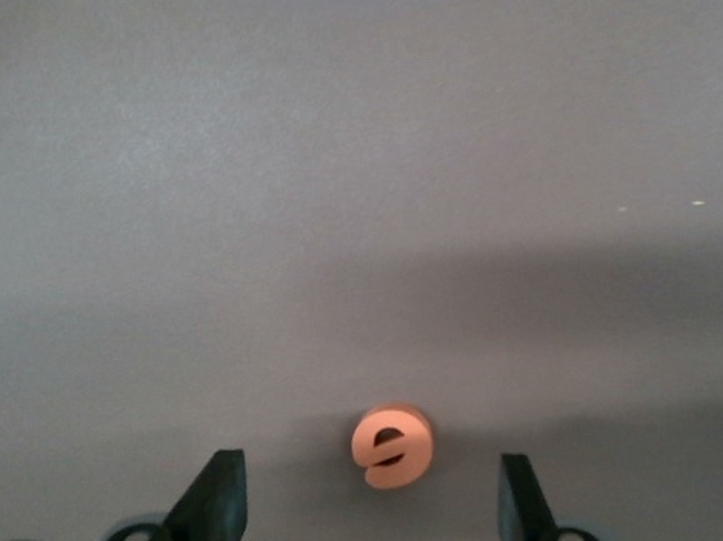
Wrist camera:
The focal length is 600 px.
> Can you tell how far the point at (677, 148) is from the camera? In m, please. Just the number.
0.174
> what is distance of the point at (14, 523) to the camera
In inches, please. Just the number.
8.6
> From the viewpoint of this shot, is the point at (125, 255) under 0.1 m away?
no
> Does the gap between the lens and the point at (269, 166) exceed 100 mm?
yes
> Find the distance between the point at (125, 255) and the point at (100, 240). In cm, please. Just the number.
1.0
